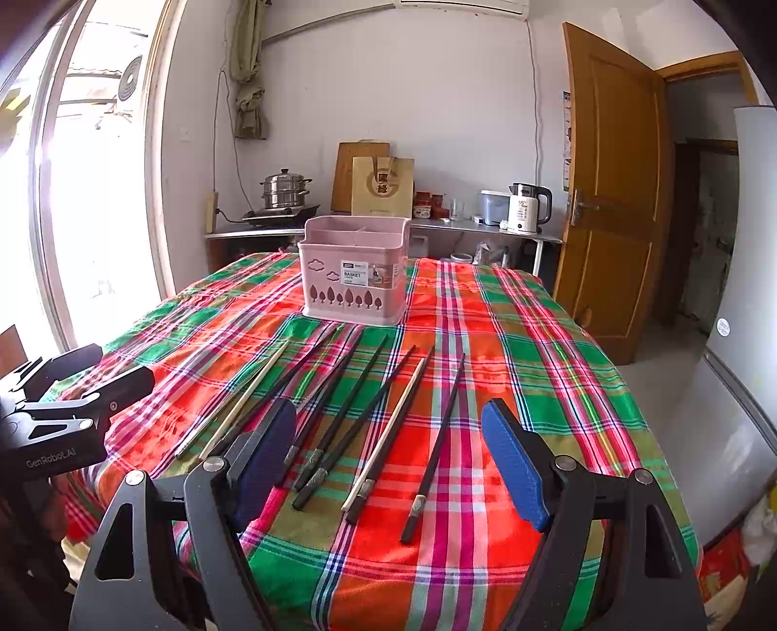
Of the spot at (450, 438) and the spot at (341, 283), the spot at (450, 438) is lower.
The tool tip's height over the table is 0.097m.
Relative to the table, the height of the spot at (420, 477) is 0.000m.
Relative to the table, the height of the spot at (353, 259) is 0.089m.
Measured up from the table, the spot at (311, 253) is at 0.093m.
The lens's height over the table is 0.188m.
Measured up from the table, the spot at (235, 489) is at 0.121m.
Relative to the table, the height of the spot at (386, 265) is 0.084m.
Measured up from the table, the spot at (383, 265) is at 0.084m.
